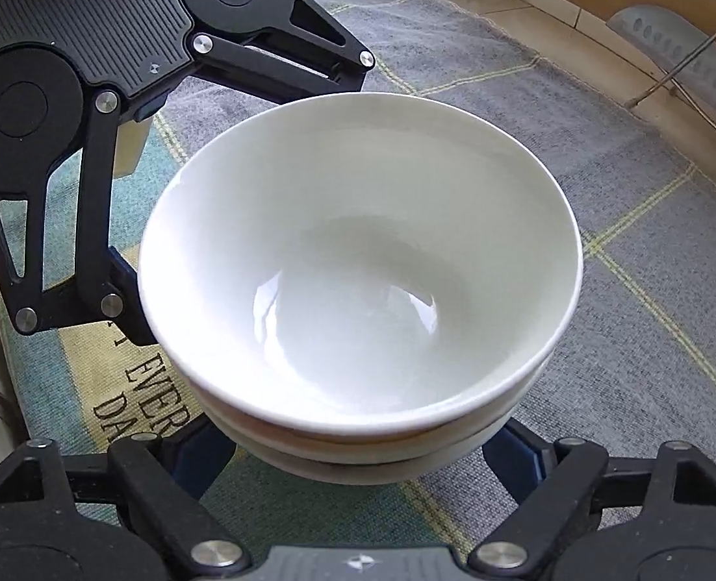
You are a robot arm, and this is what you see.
Check whether the distance from the camera to the spot at pixel column 385, row 215 is below 9 inches. (Y/N)
Y

Estimate how far from the lens the spot at pixel column 676, row 336 is. Measure in inches. Number only.
8.2

Is the spot at pixel column 82, row 287 set back farther from the camera than the spot at pixel column 644, row 121? (Y/N)
N

Taking 2 inches as the threshold, is the spot at pixel column 33, row 91 beyond it from the camera? (Y/N)
Y

The spot at pixel column 659, row 23 further away than the spot at pixel column 510, row 190? (Y/N)
Y

Let me check the distance from the spot at pixel column 644, row 121 to the spot at pixel column 659, row 23. Measure in inches. Number only.
3.3

